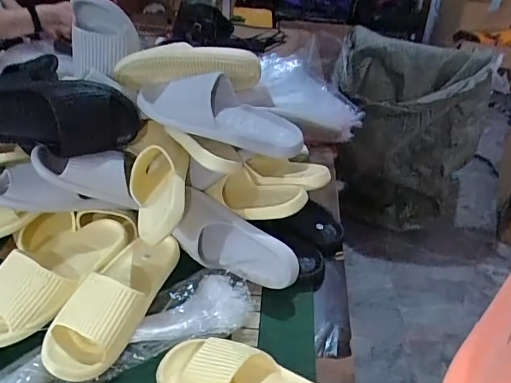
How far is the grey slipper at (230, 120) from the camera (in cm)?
70.2
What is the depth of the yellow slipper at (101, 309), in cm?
61.8
